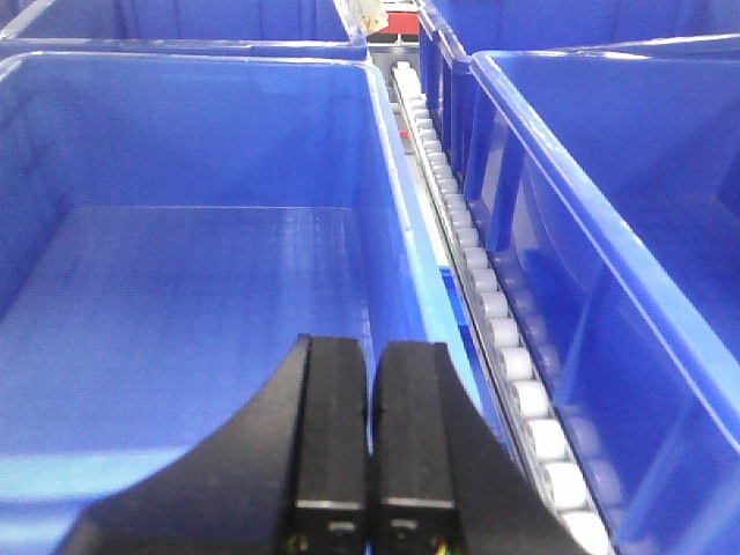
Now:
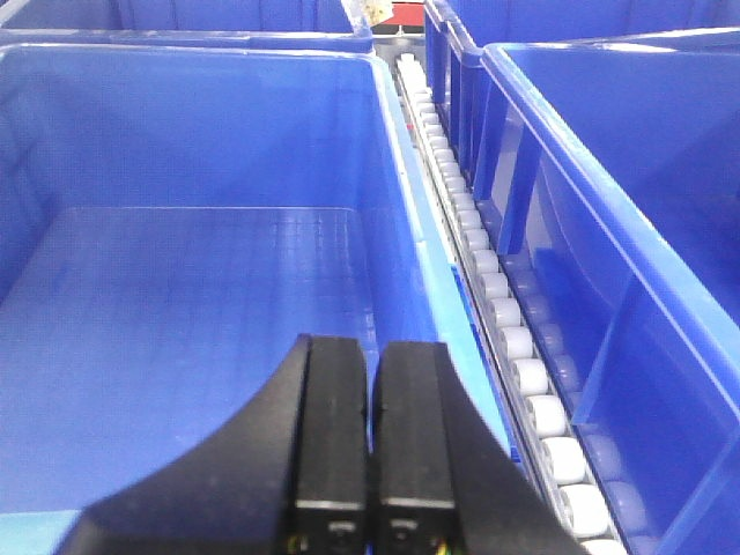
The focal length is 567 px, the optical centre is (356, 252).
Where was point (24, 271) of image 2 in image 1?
[37, 266]
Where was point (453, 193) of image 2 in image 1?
[446, 194]
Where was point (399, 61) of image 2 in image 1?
[395, 69]
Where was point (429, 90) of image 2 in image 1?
[424, 96]
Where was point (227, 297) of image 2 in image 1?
[229, 291]
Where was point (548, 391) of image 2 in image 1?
[532, 377]
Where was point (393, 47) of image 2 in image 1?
[389, 55]
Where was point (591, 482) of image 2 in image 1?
[570, 460]
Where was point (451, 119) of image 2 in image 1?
[444, 124]
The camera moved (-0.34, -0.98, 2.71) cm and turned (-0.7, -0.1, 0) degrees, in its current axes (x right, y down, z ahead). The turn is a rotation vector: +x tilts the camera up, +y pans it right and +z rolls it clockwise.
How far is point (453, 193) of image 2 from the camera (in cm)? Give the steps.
In image 1: (446, 194)
Lens distortion: small
With the camera's turn undone = (446, 194) rotated by (0.7, 0.1, 0) degrees = (447, 187)
Disparity in x = 447 − 453 = -6 px, too small to triangulate
Estimated depth ≈ 67.7 cm
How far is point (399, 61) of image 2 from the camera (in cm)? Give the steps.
In image 1: (395, 69)
Lens distortion: small
With the camera's turn undone = (395, 69) rotated by (0.7, 0.1, 0) degrees = (396, 61)
Disparity in x = 396 − 399 = -3 px, too small to triangulate
Estimated depth ≈ 100.4 cm
